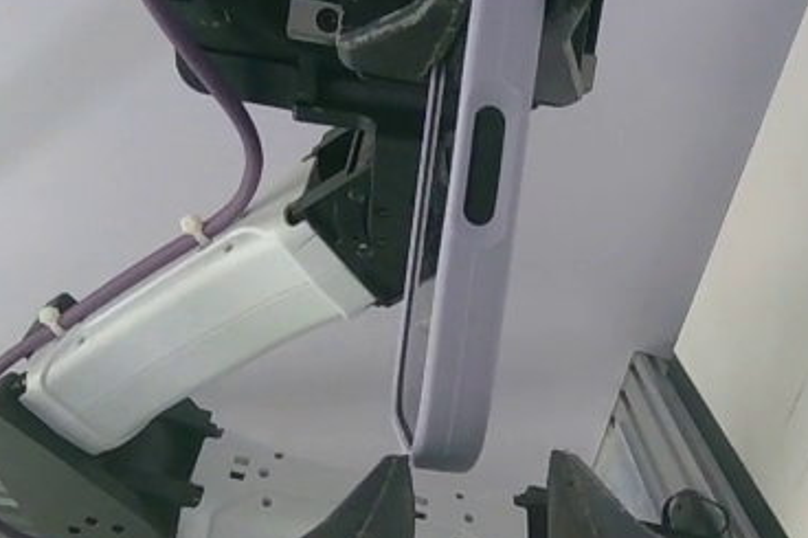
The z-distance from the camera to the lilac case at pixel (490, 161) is 147 mm.
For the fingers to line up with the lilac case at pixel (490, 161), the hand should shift 2 mm right.
